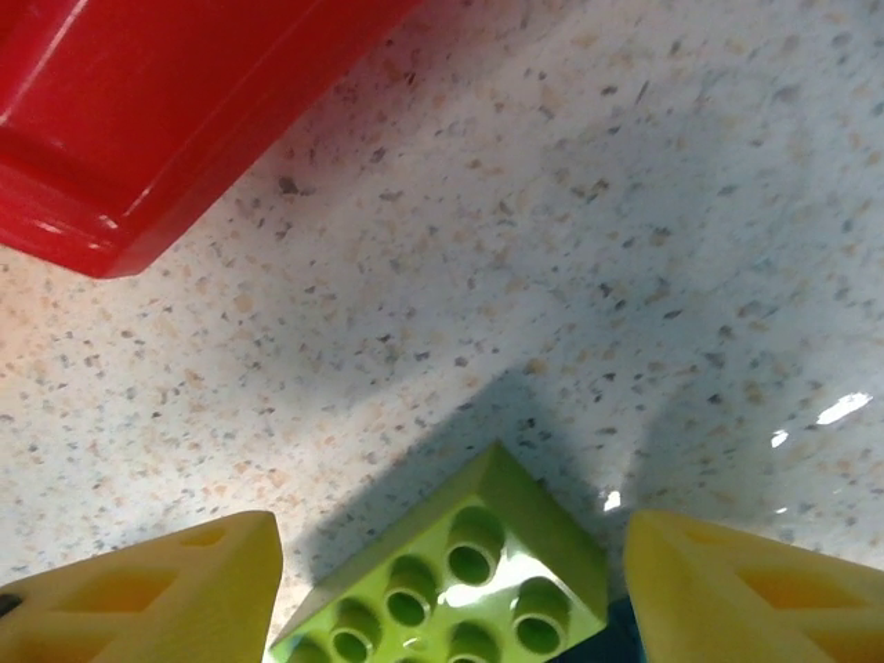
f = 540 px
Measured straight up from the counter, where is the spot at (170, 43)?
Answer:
4.0 centimetres
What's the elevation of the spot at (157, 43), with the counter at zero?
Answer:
4.1 centimetres
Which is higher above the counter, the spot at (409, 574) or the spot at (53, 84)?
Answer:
the spot at (53, 84)
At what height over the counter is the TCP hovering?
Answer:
1.7 centimetres
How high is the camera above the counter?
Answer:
9.5 centimetres
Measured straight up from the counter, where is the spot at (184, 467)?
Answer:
0.0 centimetres
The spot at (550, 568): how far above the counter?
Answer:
1.8 centimetres
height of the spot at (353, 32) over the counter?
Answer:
2.7 centimetres
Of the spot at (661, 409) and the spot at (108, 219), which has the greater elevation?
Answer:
the spot at (108, 219)
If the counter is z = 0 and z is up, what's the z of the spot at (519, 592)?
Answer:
1.9 centimetres
